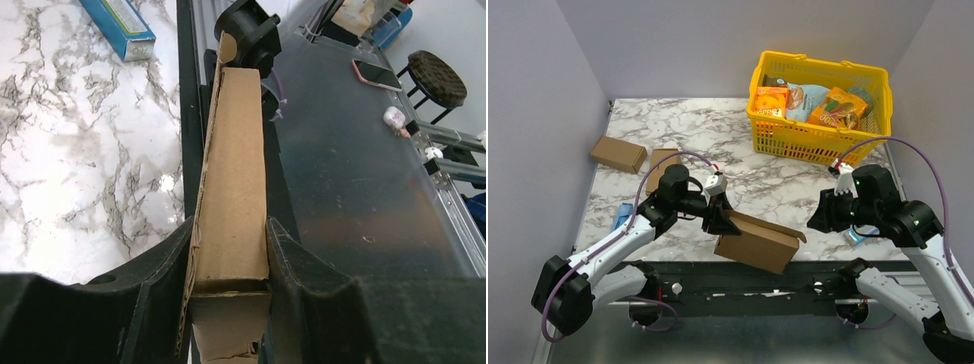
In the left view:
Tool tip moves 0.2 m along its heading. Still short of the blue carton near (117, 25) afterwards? yes
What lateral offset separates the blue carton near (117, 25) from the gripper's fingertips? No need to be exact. 0.18 m left
